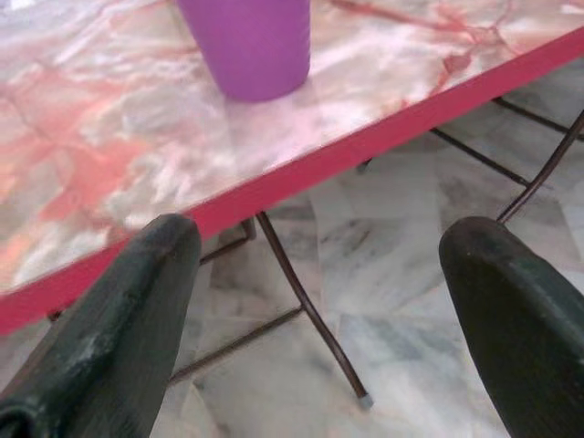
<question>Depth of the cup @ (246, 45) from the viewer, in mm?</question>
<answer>It's about 177 mm away.</answer>
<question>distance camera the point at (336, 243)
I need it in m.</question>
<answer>Somewhere near 1.056 m.</answer>
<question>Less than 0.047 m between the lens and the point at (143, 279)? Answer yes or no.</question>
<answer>no</answer>
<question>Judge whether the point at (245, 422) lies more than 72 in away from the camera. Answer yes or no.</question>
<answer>no</answer>
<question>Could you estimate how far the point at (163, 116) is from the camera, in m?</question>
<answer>It's 0.214 m away.</answer>
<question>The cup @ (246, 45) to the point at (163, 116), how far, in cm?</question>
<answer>The distance is about 6.9 cm.</answer>
